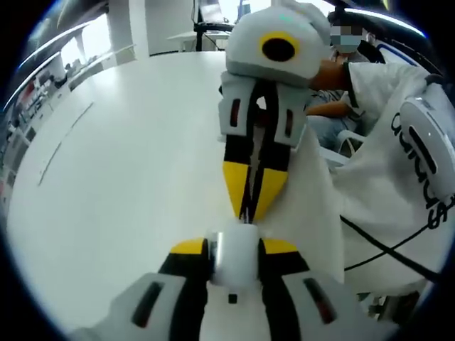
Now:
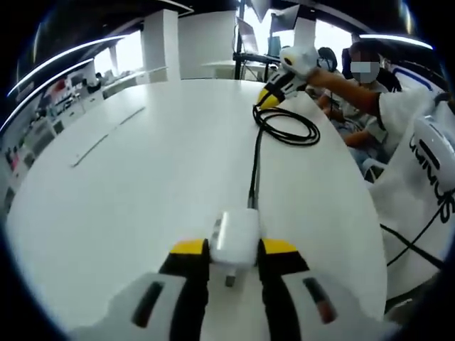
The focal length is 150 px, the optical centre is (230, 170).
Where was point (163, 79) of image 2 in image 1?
[131, 59]
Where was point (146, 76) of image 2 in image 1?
[113, 58]
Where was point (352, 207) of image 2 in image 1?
[302, 210]
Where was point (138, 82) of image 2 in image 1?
[104, 67]
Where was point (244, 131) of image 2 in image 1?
[177, 116]
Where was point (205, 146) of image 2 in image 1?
[132, 143]
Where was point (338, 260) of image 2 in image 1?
hidden
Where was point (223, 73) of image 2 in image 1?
[191, 44]
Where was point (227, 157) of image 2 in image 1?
[150, 154]
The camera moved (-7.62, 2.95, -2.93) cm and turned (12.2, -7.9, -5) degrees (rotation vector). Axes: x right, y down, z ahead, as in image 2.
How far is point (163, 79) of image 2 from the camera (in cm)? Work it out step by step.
Match in image 1: (131, 59)
Lens distortion: too large to triangulate
Estimated depth ≈ 323.9 cm
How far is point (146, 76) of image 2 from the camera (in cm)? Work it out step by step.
Match in image 1: (113, 58)
Lens distortion: too large to triangulate
Estimated depth ≈ 228.1 cm
